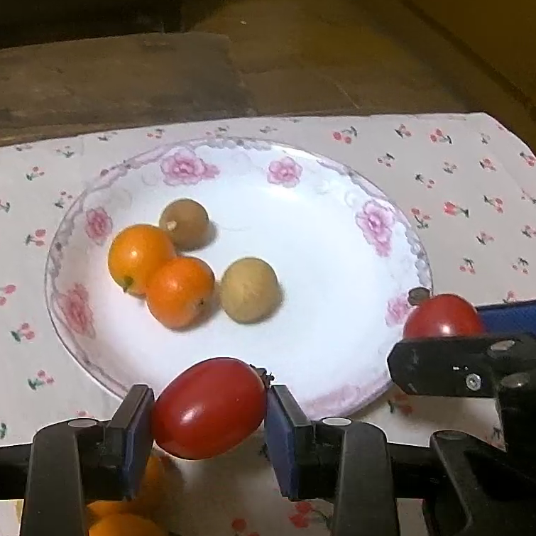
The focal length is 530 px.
Prompt: Please work out how wide the tomato at pixel [216, 401] is.
1. 20 mm
2. 35 mm
Response: 2

Prompt: whats closer to the camera the tomato at pixel [216, 401] or the white floral plate
1. the white floral plate
2. the tomato
Response: 2

